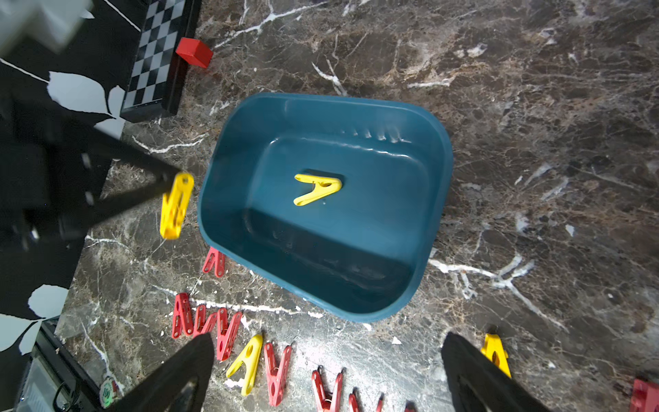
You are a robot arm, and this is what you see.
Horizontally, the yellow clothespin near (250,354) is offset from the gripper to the left.
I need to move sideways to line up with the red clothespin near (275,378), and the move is 5.5 cm to the left.
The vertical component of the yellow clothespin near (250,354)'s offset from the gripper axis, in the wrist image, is 17.0 cm down.
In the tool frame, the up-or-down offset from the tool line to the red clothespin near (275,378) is 17.0 cm down.
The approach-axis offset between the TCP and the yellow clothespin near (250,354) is 10.8 cm.
